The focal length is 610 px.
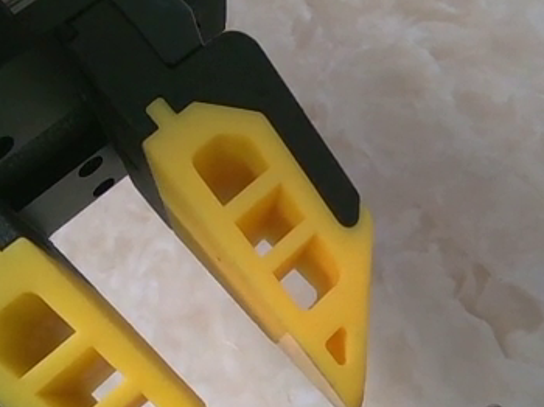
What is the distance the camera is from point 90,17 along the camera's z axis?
10.4 cm

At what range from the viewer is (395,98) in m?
0.340

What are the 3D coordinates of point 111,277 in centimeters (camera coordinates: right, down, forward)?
(-8.3, 3.8, 31.9)

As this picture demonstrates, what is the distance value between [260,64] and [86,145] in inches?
1.91

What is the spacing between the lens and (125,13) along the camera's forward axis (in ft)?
0.343

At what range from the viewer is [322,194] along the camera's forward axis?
0.111 m

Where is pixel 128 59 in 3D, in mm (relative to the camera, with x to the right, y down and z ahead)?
(-23, -23, 104)

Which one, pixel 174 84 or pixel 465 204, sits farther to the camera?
pixel 465 204

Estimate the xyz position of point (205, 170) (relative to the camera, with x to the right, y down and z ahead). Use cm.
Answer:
(-1.2, -0.6, 11.1)

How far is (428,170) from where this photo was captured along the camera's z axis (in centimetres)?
31.0

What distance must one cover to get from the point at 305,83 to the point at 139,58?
264 millimetres

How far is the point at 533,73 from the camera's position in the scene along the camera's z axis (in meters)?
0.327

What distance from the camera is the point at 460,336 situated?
0.261 m

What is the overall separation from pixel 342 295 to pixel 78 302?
46 millimetres

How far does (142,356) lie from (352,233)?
0.141 feet

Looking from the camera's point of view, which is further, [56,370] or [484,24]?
[484,24]

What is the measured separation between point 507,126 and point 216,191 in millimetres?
238

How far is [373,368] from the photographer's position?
0.262m

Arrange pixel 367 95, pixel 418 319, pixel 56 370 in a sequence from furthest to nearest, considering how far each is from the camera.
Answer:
pixel 367 95, pixel 418 319, pixel 56 370

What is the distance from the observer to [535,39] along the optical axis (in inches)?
13.34

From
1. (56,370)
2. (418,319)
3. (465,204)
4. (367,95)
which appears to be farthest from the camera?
(367,95)

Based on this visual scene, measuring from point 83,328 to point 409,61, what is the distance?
0.966ft
